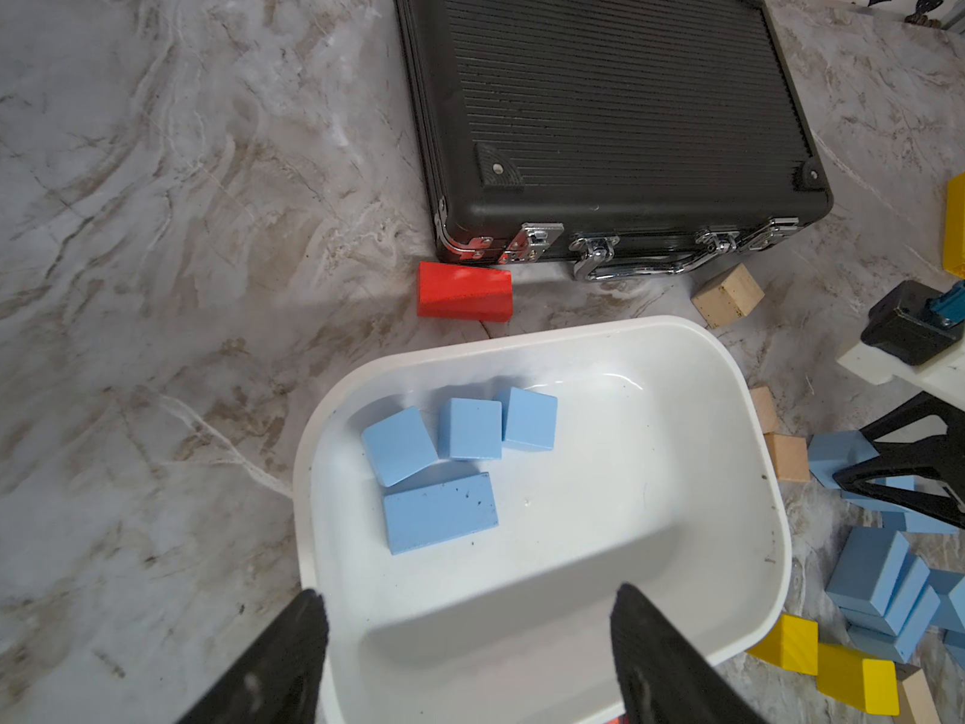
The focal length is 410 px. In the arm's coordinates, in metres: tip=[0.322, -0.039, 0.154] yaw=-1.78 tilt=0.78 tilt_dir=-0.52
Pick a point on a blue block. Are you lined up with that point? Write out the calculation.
Blue block: at (434, 514)
Where the gripper would land if lowered vertically: (400, 542)
Offset right in the image: about 0.017 m
Offset up in the image: about 0.013 m
Image right, in the arm's axes = (cos(yaw), sin(yaw)) = (cos(-1.78), sin(-1.78)) = (-0.208, -0.978)
Image up, in the arm's axes = (-sin(yaw), cos(yaw)) = (0.978, -0.208)
Move = offset right * image right + offset up * image up = 0.017 * (-0.208, -0.978) + 0.013 * (0.978, -0.208) = (0.009, -0.019) m
Target = tip + move = (0.322, -0.039) + (0.009, -0.019) = (0.331, -0.058) m
Length of the move = sqrt(0.009^2 + (-0.019)^2) = 0.021 m
Lined up (within 0.02 m)? 0.021 >= 0.02, so no
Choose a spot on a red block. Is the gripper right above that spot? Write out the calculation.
Red block: at (462, 292)
Where the gripper would land if lowered vertically: (400, 542)
Offset right in the image: about 0.031 m
Offset up in the image: about 0.133 m
Image right, in the arm's axes = (cos(yaw), sin(yaw)) = (cos(-1.78), sin(-1.78)) = (-0.208, -0.978)
Image up, in the arm's axes = (-sin(yaw), cos(yaw)) = (0.978, -0.208)
Move = offset right * image right + offset up * image up = 0.031 * (-0.208, -0.978) + 0.133 * (0.978, -0.208) = (0.124, -0.058) m
Target = tip + move = (0.322, -0.039) + (0.124, -0.058) = (0.446, -0.097) m
Length of the move = sqrt(0.124^2 + (-0.058)^2) = 0.137 m
Lined up (within 0.02 m)? 0.137 >= 0.02, so no
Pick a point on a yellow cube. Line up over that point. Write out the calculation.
Yellow cube: at (787, 647)
Where the gripper would land if lowered vertically: (400, 542)
Offset right in the image: about 0.240 m
Offset up in the image: about -0.063 m
Image right, in the arm's axes = (cos(yaw), sin(yaw)) = (cos(-1.78), sin(-1.78)) = (-0.208, -0.978)
Image up, in the arm's axes = (-sin(yaw), cos(yaw)) = (0.978, -0.208)
Move = offset right * image right + offset up * image up = 0.240 * (-0.208, -0.978) + (-0.063) * (0.978, -0.208) = (-0.112, -0.222) m
Target = tip + move = (0.322, -0.039) + (-0.112, -0.222) = (0.210, -0.261) m
Length of the move = sqrt((-0.112)^2 + (-0.222)^2) = 0.249 m
Lined up before moving (within 0.02 m)? 0.249 >= 0.02, so no
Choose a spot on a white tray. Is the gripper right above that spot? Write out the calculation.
White tray: at (470, 624)
Where the gripper would land if lowered vertically: (400, 542)
Offset right in the image: about 0.043 m
Offset up in the image: about -0.043 m
Image right, in the arm's axes = (cos(yaw), sin(yaw)) = (cos(-1.78), sin(-1.78)) = (-0.208, -0.978)
Image up, in the arm's axes = (-sin(yaw), cos(yaw)) = (0.978, -0.208)
Move = offset right * image right + offset up * image up = 0.043 * (-0.208, -0.978) + (-0.043) * (0.978, -0.208) = (-0.051, -0.033) m
Target = tip + move = (0.322, -0.039) + (-0.051, -0.033) = (0.271, -0.072) m
Length of the move = sqrt((-0.051)^2 + (-0.033)^2) = 0.061 m
Lined up (within 0.02 m)? 0.061 >= 0.02, so no
